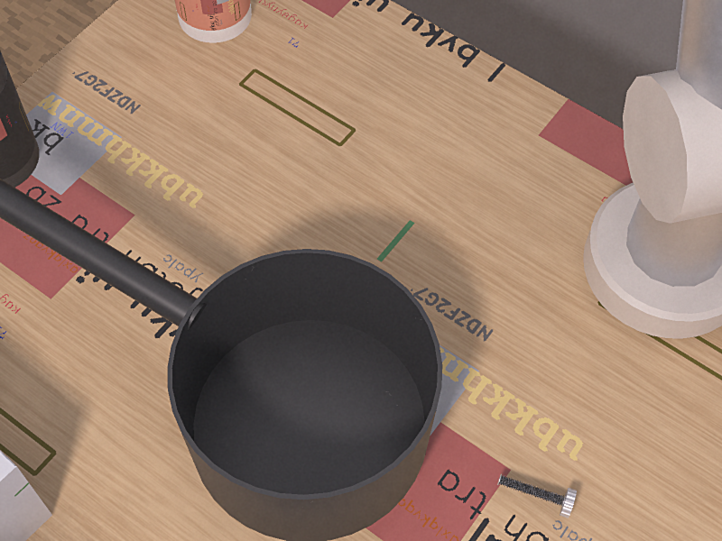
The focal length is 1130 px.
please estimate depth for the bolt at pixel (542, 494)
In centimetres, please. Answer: 74.3 cm
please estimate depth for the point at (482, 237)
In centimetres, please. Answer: 85.6 cm
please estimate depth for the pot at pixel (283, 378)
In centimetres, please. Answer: 79.2 cm
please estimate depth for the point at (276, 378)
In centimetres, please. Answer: 79.2 cm
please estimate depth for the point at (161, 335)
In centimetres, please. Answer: 81.2 cm
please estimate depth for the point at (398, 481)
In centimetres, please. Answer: 70.2 cm
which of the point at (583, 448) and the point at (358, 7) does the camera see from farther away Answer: The point at (358, 7)
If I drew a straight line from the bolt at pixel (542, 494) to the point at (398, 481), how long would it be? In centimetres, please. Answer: 10.6 cm
